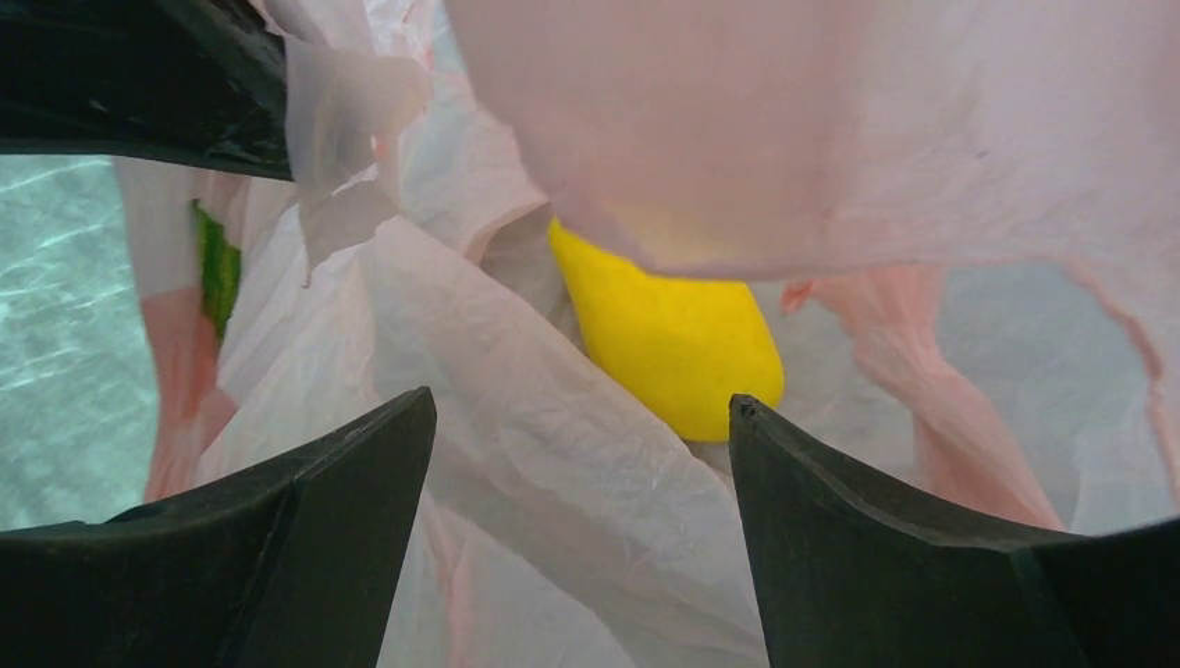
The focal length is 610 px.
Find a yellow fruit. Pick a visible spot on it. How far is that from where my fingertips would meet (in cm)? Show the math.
Where the fingertips would meet: pixel (577, 407), depth ~ 14.9 cm
Yellow fruit: pixel (674, 330), depth ~ 25.6 cm
Ahead = object depth - fingertip depth = 25.6 - 14.9 = 10.7 cm
Right of the fingertips ~ 3.7 cm
Down from the fingertips ~ -1.9 cm
Straight-line distance = sqrt(ahead**2 + right**2 + down**2) = sqrt(10.7**2 + 3.7**2 + (-1.9)**2) = 11.5 cm
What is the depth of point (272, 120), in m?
0.081
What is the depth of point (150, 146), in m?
0.080
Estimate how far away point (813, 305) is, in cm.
27.5
